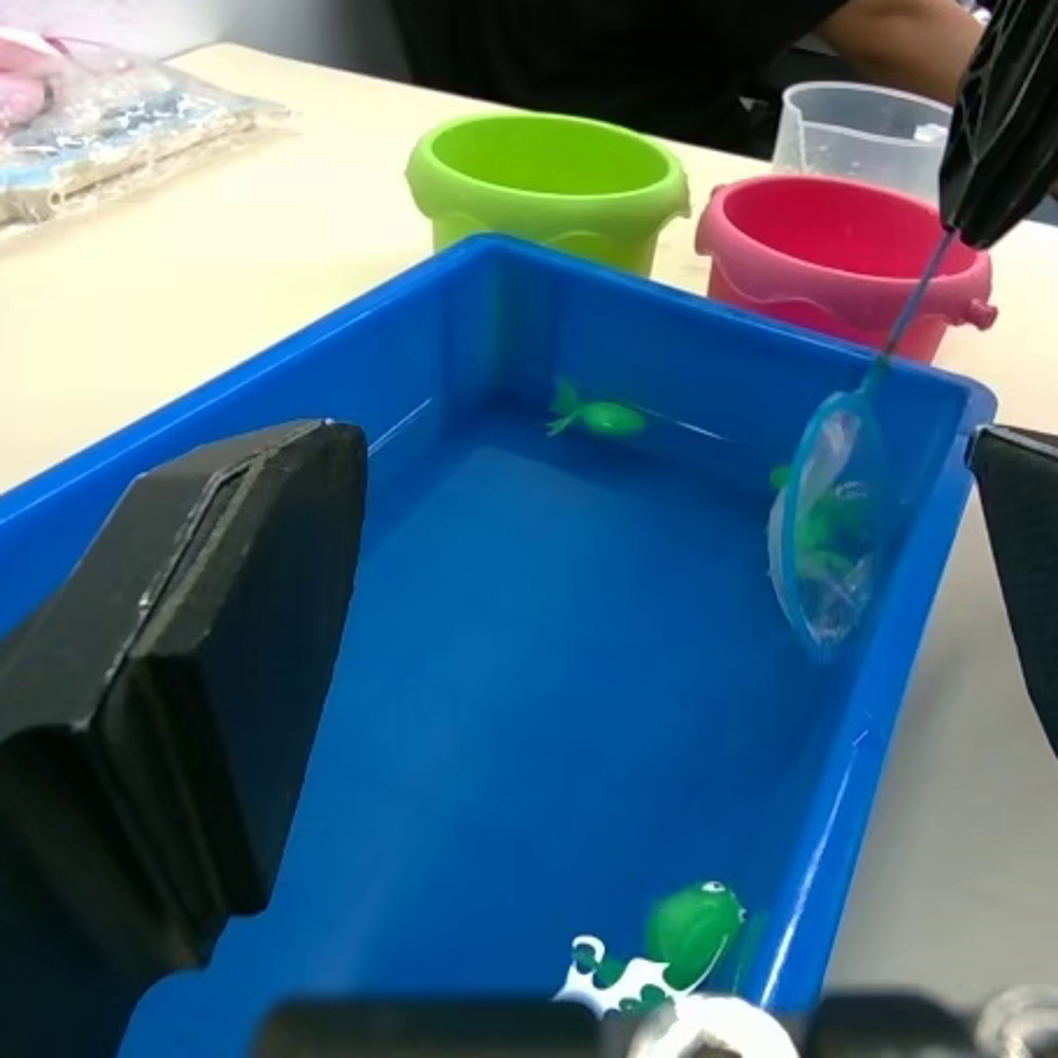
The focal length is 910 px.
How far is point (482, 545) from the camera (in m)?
0.319
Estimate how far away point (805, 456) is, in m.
0.274
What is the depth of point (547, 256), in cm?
32.0
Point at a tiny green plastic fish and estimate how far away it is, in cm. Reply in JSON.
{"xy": [612, 419], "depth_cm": 34.8}
